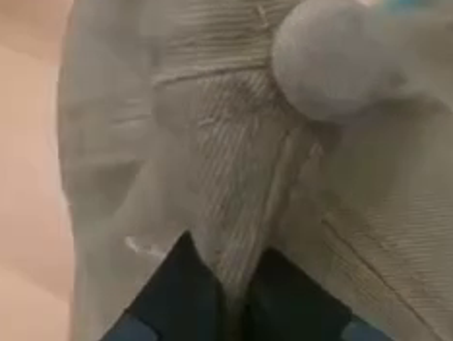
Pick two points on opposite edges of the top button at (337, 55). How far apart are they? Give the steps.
Real size ≈ 1.6 cm
Edge pixels: (281, 90), (377, 31)
Size in the image = √((377 - 281)² + (90 - 31)²) = 113 px
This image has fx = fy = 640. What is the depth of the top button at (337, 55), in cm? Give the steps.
Distance = focal length · real size / size in the image = 640 · 1.6 / 113 = 9.1 cm
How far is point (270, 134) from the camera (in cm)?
8.8
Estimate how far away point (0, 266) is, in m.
0.43
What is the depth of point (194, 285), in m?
0.08
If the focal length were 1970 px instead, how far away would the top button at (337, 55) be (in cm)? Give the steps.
Distance = focal length · real size / size in the image = 1970 · 1.6 / 113 = 27.9 cm
